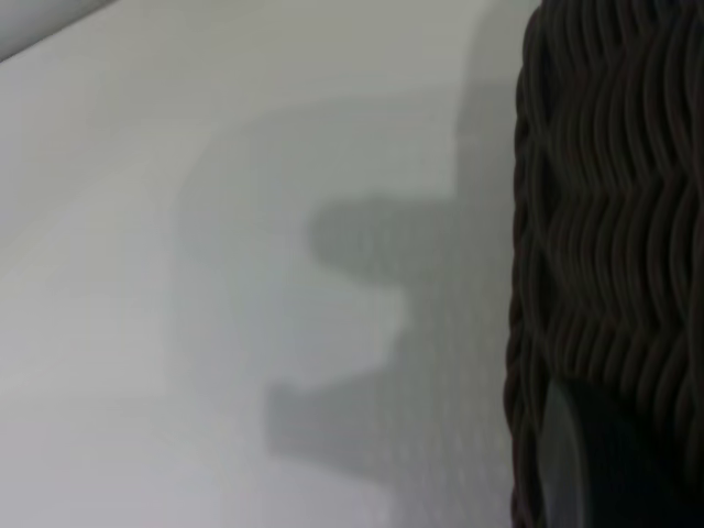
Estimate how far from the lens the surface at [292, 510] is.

26.5 cm

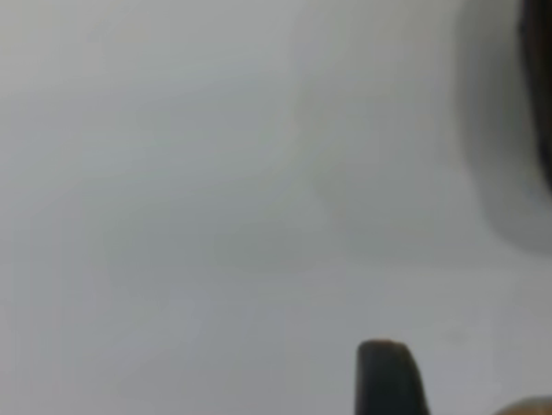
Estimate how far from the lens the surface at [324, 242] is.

51.2 cm

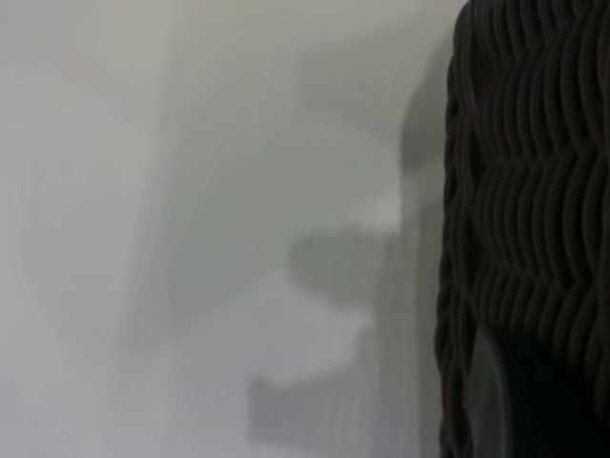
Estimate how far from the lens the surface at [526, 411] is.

9.3 cm

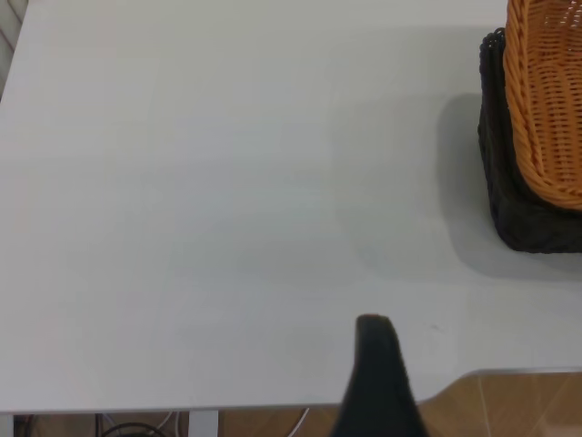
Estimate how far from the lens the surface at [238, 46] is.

62.9 cm

